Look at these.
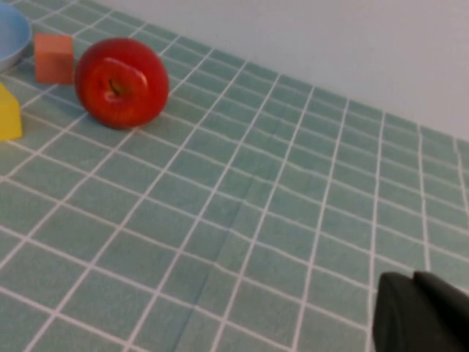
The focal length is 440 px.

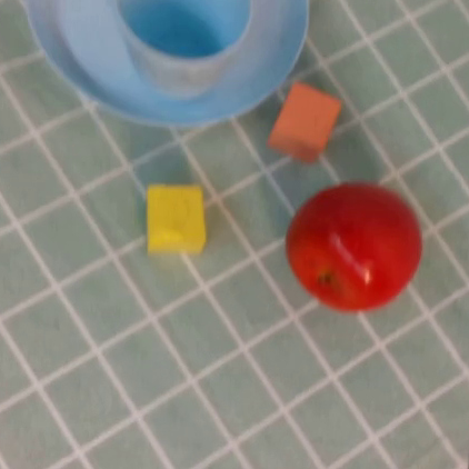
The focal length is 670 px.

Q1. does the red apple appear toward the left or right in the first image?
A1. left

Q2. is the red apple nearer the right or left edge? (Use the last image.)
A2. right

